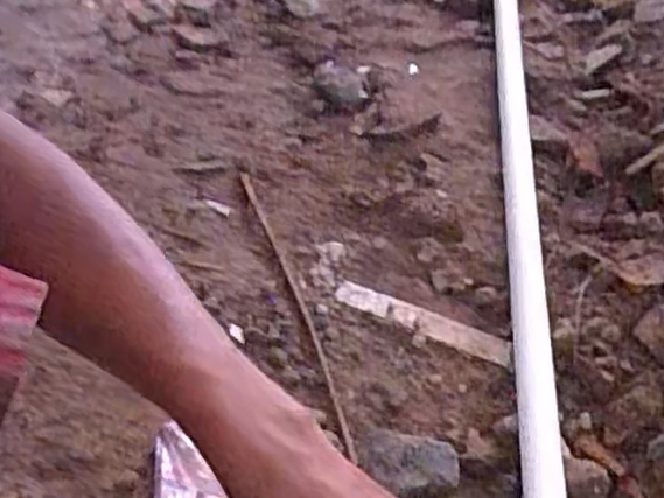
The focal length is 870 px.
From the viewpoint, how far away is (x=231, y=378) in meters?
0.378

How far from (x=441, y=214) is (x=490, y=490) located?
315 millimetres

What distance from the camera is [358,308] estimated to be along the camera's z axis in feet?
2.751

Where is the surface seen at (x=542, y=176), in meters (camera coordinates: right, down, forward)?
(0.238, -0.082, 0.986)

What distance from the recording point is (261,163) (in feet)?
3.259

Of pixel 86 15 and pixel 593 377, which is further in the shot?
pixel 86 15

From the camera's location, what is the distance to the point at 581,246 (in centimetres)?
88.8

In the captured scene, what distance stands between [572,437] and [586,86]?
57.3 cm

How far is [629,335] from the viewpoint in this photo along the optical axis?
0.765 meters

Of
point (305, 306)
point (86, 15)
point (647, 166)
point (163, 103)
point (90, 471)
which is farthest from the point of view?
point (86, 15)

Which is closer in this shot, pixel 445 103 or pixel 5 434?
pixel 5 434

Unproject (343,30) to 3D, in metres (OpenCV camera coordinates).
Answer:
(0.016, -0.302, 1.199)

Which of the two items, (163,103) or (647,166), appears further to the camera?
(163,103)

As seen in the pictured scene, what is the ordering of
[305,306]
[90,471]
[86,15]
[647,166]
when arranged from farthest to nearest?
[86,15], [647,166], [305,306], [90,471]

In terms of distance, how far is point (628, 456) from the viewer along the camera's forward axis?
2.323 feet

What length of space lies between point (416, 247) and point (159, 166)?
0.295 meters

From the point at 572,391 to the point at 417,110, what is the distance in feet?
1.396

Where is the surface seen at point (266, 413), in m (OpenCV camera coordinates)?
(-0.028, 0.070, 0.373)

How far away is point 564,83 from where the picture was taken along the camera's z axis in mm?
1150

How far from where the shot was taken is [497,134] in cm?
103.8

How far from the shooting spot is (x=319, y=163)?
994mm

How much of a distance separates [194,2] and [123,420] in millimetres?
688

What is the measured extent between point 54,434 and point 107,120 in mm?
425
